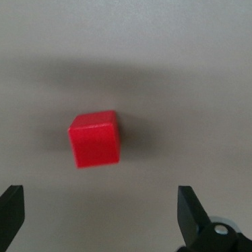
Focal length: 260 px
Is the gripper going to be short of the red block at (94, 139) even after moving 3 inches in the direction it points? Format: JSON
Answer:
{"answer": true}
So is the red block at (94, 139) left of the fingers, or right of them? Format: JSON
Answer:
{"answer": "left"}
